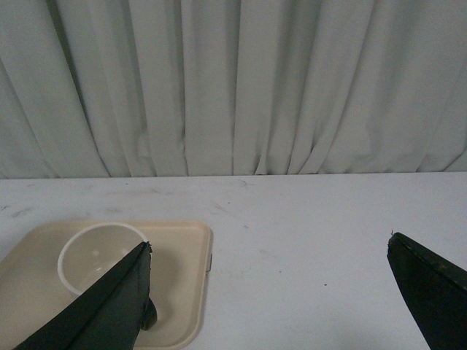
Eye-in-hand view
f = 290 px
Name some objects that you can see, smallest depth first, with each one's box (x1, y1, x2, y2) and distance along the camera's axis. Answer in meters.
1. beige tray: [0, 221, 212, 350], 0.387 m
2. gray curtain: [0, 0, 467, 178], 0.535 m

